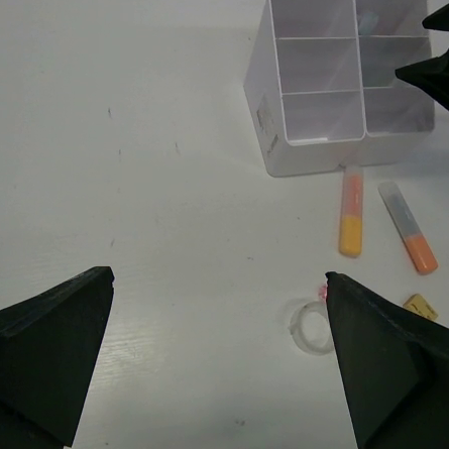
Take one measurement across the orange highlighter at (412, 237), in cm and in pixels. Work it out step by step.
Real span ≈ 11.9 cm
Edges: (385, 183), (430, 272)
Span in the image = √((430 − 385)² + (272 − 183)²) = 100 px
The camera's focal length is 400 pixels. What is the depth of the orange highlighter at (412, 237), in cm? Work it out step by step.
Distance = focal length × real span / span in the image = 400 × 11.9 / 100 = 47.6 cm
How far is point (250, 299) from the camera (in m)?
0.41
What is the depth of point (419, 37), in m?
0.44
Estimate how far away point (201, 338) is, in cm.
38.4
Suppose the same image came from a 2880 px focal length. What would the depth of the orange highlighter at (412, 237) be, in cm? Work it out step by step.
Distance = focal length × real span / span in the image = 2880 × 11.9 / 100 = 342.7 cm
